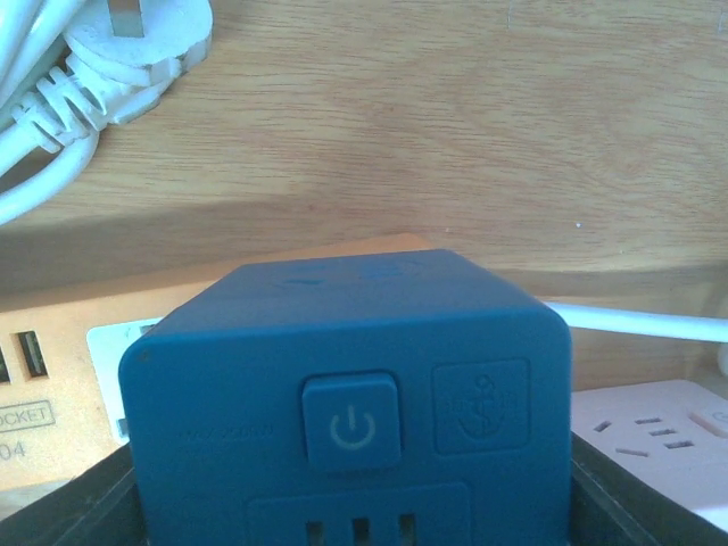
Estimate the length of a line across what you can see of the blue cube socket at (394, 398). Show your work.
Real span ≈ 6.1 cm
Edge pixels: (123, 398), (569, 398)
Apparent span = 569 − 123 = 446 px
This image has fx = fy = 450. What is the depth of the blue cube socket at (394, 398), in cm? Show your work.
Depth = focal length × real span ÷ apparent span = 450 × 6.1 ÷ 446 = 6.2 cm
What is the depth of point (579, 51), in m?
0.137
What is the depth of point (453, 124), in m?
0.139
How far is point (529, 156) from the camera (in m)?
0.142
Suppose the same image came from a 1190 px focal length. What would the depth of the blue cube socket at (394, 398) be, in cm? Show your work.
Depth = focal length × real span ÷ apparent span = 1190 × 6.1 ÷ 446 = 16.3 cm
